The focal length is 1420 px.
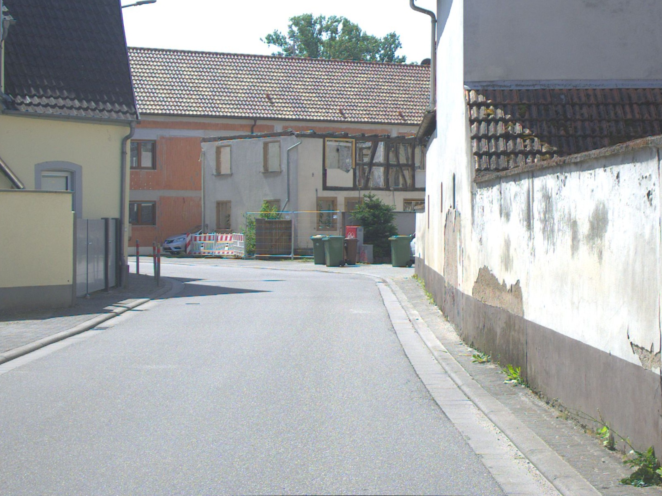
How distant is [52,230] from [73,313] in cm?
186

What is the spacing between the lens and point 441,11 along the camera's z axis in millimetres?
25123

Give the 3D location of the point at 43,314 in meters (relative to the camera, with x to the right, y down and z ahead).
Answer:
(-4.84, 1.12, 23.92)

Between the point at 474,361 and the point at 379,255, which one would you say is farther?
the point at 379,255

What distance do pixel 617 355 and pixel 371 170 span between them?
55.5 meters

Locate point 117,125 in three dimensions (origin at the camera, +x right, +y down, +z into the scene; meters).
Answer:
(-4.90, -2.80, 32.65)

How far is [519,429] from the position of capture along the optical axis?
34.4 feet

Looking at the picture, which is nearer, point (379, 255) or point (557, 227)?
point (557, 227)

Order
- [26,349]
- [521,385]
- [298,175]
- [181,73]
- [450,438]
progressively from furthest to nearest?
[181,73], [298,175], [26,349], [521,385], [450,438]

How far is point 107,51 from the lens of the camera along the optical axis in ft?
111

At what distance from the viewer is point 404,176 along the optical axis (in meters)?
71.3

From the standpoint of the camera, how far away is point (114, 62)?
33.7m

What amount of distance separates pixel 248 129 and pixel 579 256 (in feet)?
204

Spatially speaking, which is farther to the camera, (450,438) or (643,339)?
(450,438)

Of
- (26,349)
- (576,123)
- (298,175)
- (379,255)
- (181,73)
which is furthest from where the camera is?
(181,73)

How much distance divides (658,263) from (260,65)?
68529 millimetres

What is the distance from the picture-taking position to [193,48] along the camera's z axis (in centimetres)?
7467

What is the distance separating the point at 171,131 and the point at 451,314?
48812 millimetres

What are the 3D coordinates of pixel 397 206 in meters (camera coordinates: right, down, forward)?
(2.52, -1.57, 53.62)

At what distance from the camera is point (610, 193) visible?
9.43m

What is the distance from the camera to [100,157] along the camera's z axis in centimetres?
3241

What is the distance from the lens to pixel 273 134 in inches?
2461

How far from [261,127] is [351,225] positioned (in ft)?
42.4
